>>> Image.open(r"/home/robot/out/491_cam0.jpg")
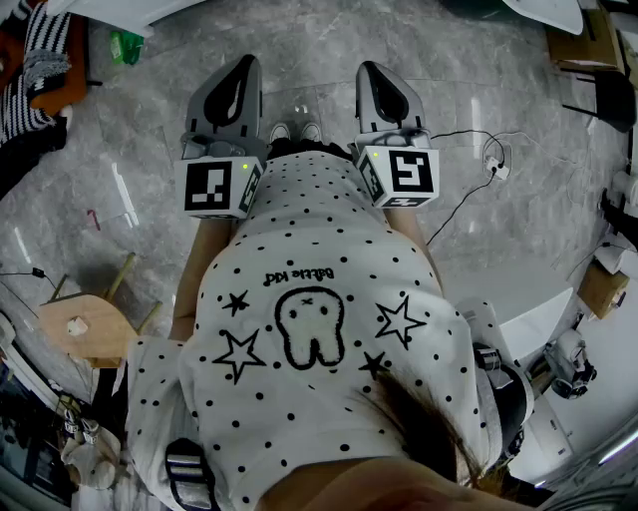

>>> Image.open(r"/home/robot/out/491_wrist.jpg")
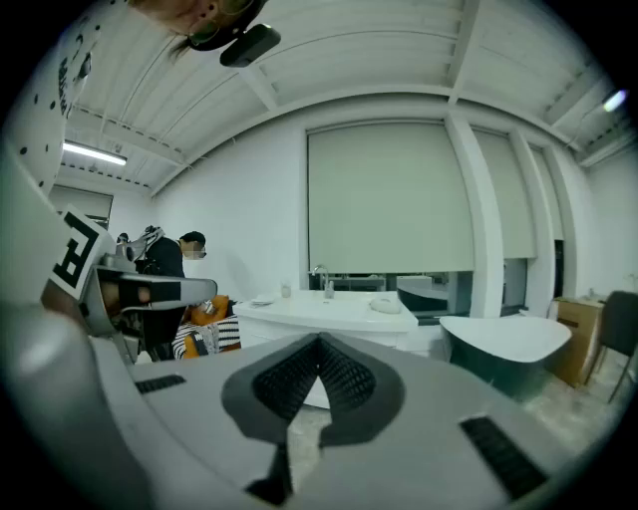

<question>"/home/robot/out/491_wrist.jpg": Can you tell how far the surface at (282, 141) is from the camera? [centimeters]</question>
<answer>Measured from the camera, the surface at (282, 141) is 88.3 cm away.</answer>
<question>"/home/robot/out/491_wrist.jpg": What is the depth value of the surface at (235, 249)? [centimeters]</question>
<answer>The camera sees the surface at (235, 249) at a depth of 92.1 cm.</answer>
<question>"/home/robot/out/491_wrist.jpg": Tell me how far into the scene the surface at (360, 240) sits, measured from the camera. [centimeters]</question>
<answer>The depth of the surface at (360, 240) is 80.3 cm.</answer>
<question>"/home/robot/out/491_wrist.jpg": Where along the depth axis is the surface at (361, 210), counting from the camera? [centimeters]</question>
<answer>From the lens, the surface at (361, 210) is about 78.3 cm away.</answer>
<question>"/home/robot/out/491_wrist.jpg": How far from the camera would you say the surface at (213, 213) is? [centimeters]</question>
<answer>The surface at (213, 213) is at a depth of 96.7 cm.</answer>
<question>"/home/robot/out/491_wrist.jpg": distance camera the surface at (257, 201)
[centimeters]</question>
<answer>The surface at (257, 201) sits 95.2 cm from the camera.</answer>
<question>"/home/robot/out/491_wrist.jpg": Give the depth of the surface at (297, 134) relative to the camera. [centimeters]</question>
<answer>Measured from the camera, the surface at (297, 134) is 84.4 cm away.</answer>
